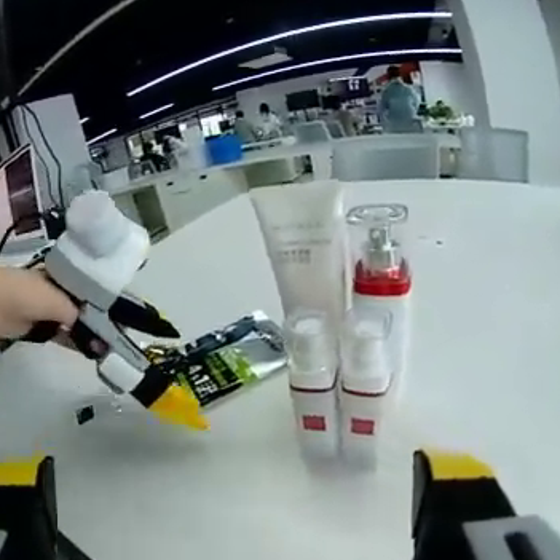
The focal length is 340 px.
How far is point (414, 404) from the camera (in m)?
0.25
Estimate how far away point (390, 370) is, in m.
0.17
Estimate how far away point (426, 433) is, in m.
0.22
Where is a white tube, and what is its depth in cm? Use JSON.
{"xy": [302, 222], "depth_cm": 20.2}
